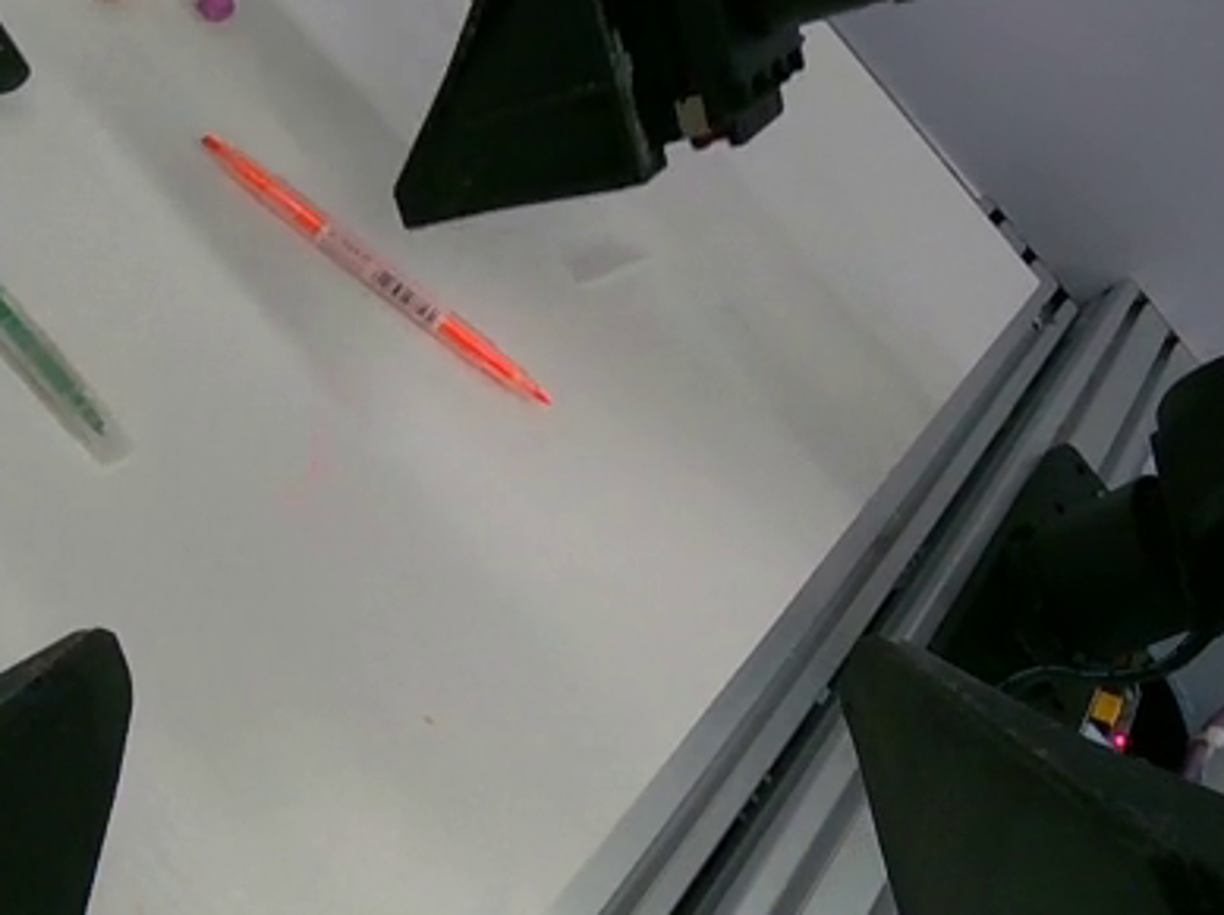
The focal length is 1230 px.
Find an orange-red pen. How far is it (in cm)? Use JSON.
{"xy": [247, 174], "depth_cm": 38.3}
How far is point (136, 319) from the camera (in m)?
0.34
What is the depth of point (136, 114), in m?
0.37
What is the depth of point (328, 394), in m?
0.37
